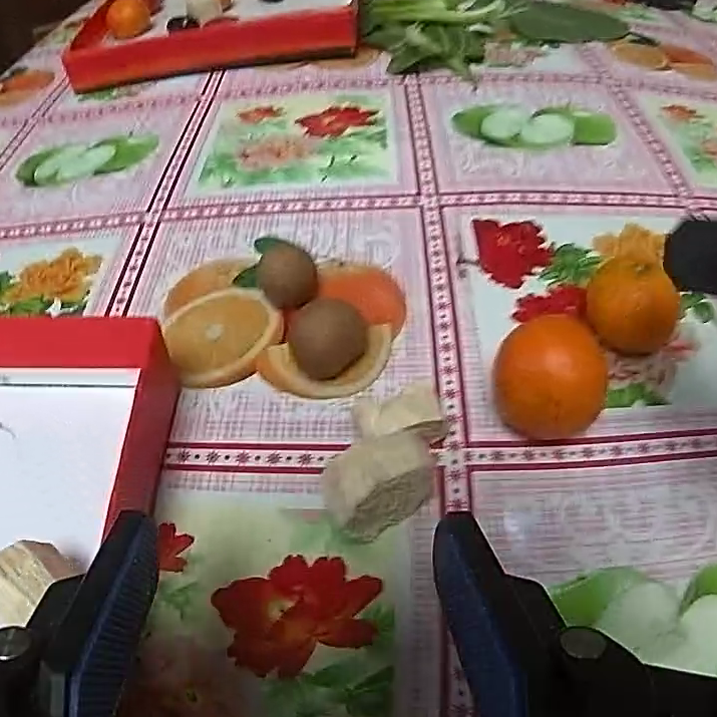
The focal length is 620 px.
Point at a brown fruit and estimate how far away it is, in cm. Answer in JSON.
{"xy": [328, 333], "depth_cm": 18.8}
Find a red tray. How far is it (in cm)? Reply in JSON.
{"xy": [316, 21], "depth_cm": 33.6}
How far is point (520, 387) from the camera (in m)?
0.158
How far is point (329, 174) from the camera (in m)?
0.271
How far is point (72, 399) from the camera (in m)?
0.196
